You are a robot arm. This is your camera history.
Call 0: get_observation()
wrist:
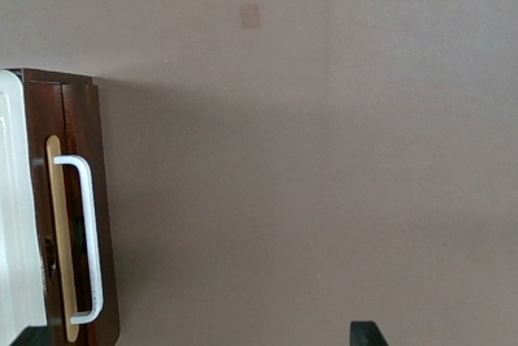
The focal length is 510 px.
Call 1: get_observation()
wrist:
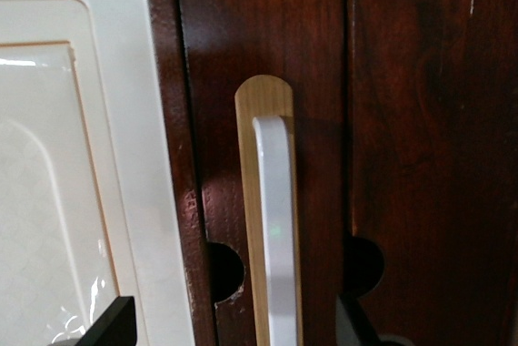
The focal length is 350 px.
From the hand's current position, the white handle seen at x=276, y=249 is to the right.
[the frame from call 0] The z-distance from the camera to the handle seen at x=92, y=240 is 496 mm.
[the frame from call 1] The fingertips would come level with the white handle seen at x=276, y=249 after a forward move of 6 mm.
